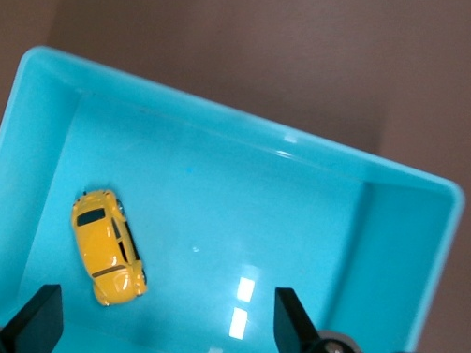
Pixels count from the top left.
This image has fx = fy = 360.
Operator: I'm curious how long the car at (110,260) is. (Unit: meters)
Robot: It measures roughly 0.103 m.
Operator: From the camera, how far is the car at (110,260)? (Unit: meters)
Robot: That's 0.313 m.
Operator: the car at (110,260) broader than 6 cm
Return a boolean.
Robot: False
